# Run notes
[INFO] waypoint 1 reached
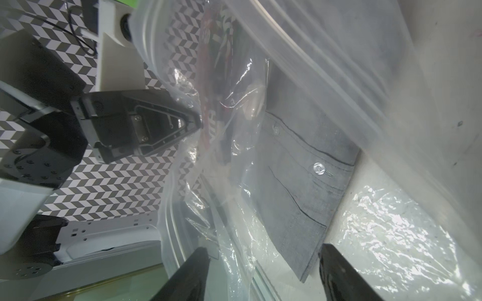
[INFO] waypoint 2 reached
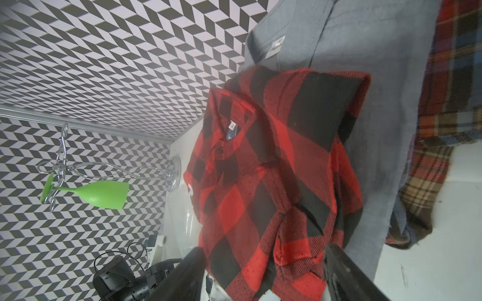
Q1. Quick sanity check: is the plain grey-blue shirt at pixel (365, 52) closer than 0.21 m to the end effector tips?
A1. Yes.

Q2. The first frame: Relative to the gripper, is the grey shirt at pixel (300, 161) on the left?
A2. No.

